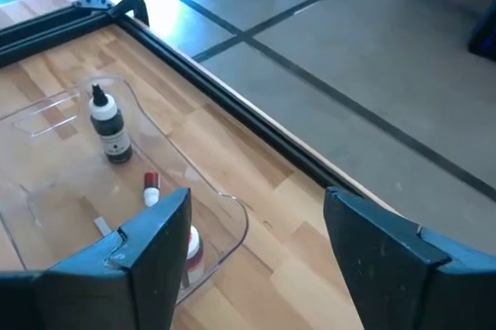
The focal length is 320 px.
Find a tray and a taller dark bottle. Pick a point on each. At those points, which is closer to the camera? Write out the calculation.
Tray: at (34, 158), depth ≈ 41.8 cm
Taller dark bottle: at (107, 118), depth ≈ 36.0 cm
Compare the depths: 36.0 < 41.8
Closer: taller dark bottle
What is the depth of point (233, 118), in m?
0.49
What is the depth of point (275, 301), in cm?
33.6
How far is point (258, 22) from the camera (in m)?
2.35
